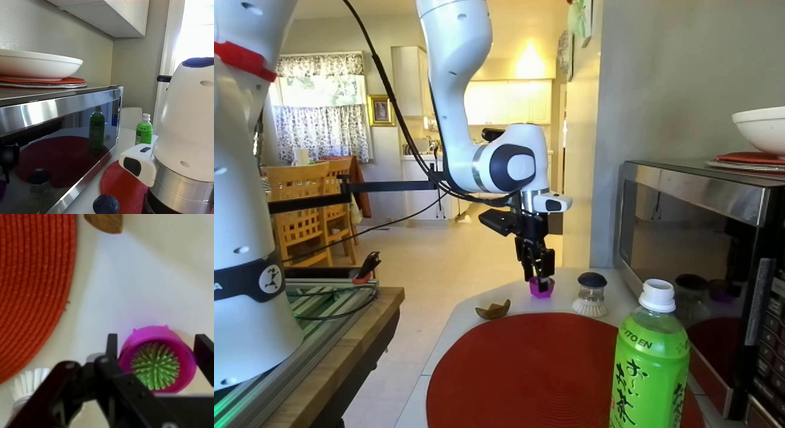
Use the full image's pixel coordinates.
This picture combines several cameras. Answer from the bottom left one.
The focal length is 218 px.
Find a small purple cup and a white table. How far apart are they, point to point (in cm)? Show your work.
Small purple cup: at (154, 333), depth ~ 17.1 cm
White table: at (171, 279), depth ~ 18.0 cm
Gap in the image plane ~ 4.6 cm
Depth gap = 18.0 - 17.1 = 0.9 cm
Straight-line distance = sqrt(gap in the image plane**2 + depth gap**2) = sqrt(4.6**2 + 0.9**2) = 4.7 cm
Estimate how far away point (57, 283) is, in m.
0.18
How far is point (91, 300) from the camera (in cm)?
19.1
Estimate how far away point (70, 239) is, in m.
0.17
